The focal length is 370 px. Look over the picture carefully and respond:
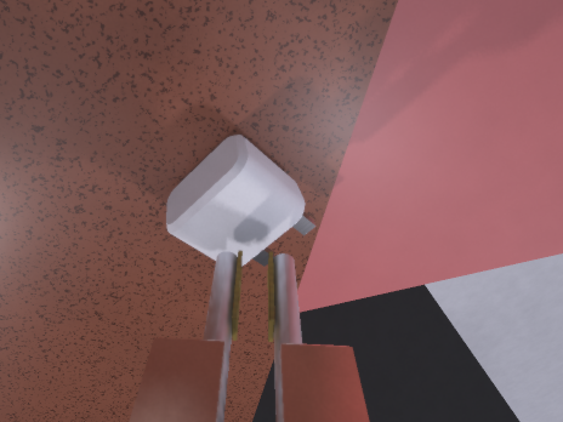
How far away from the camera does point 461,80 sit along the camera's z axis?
5.51 inches

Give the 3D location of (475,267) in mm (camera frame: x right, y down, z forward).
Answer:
(104, 30, 214)

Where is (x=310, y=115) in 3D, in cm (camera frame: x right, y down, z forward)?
(1.0, -3.5, 13.4)

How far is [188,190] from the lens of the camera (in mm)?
127

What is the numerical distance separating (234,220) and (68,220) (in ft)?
0.227

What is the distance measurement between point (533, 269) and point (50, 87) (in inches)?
86.99

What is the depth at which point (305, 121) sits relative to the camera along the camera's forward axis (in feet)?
0.444

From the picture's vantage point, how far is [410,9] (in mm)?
119

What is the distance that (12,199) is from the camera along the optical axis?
0.418 feet

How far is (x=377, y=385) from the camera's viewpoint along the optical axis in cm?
44.5

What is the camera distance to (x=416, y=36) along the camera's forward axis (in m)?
0.125

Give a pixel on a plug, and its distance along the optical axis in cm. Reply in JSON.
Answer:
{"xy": [235, 203], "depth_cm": 12.0}

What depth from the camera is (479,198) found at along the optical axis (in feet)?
0.594
